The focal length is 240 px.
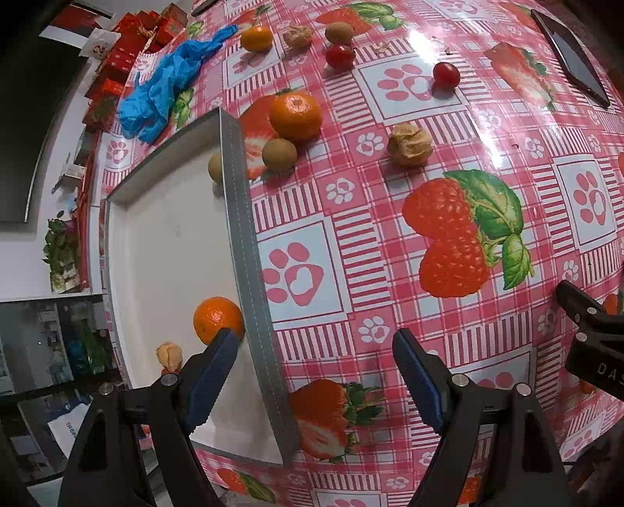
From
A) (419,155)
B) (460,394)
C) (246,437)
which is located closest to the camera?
(460,394)

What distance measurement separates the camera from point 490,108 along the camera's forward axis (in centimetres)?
11.6

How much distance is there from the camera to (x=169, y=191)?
0.214m

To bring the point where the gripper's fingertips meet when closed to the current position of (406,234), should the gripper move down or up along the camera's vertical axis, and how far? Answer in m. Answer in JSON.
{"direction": "up", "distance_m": 0.055}

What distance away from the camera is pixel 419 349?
90mm

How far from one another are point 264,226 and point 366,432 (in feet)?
0.591

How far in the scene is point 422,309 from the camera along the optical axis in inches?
5.52

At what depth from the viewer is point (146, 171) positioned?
20.3 centimetres

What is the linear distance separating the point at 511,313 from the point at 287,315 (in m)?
0.160

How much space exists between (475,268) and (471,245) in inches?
0.57

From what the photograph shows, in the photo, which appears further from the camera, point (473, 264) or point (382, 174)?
point (382, 174)

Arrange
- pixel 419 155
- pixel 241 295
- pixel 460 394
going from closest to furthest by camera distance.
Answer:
1. pixel 460 394
2. pixel 419 155
3. pixel 241 295

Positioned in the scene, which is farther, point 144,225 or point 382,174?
point 144,225

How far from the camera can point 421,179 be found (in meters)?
0.140

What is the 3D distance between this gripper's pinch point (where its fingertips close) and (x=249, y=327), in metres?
0.043

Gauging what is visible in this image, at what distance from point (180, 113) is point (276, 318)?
10.93 inches

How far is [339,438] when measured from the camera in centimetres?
15.9

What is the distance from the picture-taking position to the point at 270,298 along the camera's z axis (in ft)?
0.581

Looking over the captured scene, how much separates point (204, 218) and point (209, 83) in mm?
184

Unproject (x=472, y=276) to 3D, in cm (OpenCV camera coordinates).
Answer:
(10.0, 0.6, 12.9)

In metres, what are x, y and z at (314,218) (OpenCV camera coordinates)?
(0.000, -0.033, 0.165)

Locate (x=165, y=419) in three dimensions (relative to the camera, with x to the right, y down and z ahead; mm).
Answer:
(-45, 46, 51)

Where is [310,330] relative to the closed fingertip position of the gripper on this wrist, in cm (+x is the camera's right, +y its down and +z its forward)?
(-0.3, 1.0, 3.6)

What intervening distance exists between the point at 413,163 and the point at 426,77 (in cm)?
9.1

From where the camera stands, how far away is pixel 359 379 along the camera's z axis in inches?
6.07

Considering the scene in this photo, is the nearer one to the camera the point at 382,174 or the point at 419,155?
the point at 419,155

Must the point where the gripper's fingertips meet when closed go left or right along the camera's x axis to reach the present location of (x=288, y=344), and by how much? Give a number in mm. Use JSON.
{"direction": "left", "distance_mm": 20}
